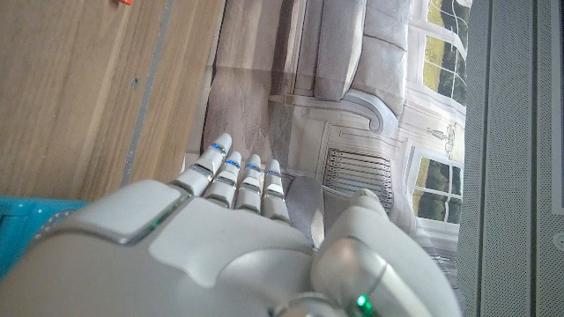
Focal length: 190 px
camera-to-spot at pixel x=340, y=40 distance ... 0.532 m
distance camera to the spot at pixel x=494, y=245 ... 1.022 m
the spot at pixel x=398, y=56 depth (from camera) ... 0.559 m
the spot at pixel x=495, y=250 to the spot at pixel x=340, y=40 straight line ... 1.298 m
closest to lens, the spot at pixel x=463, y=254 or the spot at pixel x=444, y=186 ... The spot at pixel x=444, y=186
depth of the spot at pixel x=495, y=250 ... 1.014 m
